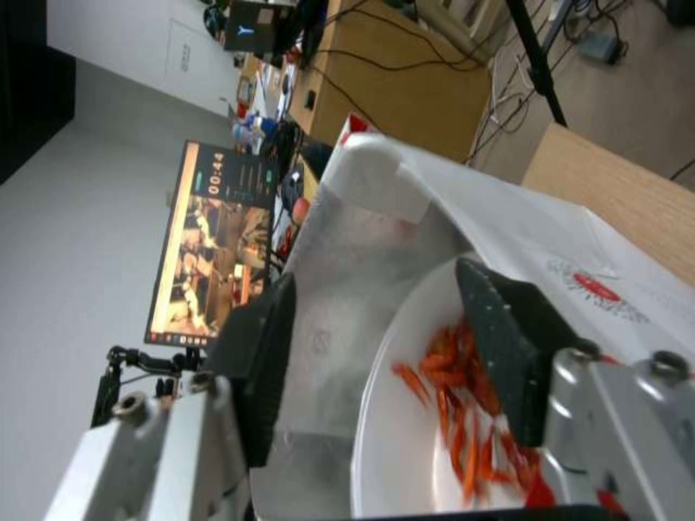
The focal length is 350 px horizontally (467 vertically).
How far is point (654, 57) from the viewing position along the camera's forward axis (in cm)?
104.4

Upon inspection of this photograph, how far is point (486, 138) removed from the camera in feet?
5.366

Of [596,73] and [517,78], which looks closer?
[596,73]

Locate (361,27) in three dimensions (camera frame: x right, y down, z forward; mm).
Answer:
(62, -721, 1463)

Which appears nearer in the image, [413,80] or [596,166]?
[596,166]

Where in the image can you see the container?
(405, 433)

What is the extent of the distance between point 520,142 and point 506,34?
0.497 m

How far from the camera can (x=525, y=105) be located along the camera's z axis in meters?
1.463

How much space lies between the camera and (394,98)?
1598 mm

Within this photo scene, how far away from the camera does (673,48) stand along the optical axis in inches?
39.65

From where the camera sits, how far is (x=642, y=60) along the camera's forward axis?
3.508 ft

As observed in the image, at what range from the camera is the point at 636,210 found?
0.331m

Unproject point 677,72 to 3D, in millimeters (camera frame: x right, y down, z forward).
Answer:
(922, -392, 984)

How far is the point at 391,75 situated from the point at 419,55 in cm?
15.3

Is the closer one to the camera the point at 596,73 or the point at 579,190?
the point at 579,190

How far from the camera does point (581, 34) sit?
4.077 ft

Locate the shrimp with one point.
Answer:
(463, 405)

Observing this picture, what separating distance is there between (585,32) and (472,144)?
60.7cm

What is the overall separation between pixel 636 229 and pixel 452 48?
4.886 ft
